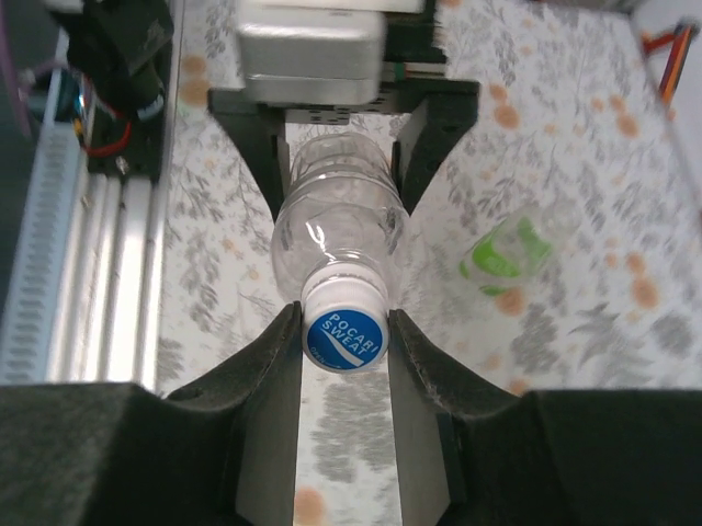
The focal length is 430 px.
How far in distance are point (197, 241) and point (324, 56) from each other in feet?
1.188

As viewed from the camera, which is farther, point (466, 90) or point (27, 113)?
point (27, 113)

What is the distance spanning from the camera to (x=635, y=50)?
0.706 m

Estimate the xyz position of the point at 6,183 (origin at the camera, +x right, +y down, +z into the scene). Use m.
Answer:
(-0.346, -0.078, 0.425)

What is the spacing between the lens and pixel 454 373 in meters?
0.087

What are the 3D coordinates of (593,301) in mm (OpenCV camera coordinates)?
(296, 50, 526)

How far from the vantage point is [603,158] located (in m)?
0.609

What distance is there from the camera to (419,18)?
11.9 centimetres

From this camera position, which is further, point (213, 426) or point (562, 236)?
point (562, 236)

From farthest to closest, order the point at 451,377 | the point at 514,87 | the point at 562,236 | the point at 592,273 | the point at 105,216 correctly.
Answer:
1. the point at 514,87
2. the point at 592,273
3. the point at 105,216
4. the point at 562,236
5. the point at 451,377

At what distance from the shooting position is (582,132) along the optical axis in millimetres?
617

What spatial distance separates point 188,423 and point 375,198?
160 millimetres

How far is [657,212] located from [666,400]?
69.5 cm

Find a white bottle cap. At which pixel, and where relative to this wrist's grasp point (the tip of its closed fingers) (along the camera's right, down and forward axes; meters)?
(346, 323), offset (-0.001, 0.001, -0.011)

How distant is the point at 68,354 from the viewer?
38.8 centimetres

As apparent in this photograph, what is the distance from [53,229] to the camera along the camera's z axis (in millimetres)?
420

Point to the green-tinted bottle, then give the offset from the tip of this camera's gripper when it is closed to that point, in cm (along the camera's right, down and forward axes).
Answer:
(505, 252), offset (14.3, -2.7, 25.2)

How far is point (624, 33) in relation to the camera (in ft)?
2.347

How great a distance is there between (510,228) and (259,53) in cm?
32.7
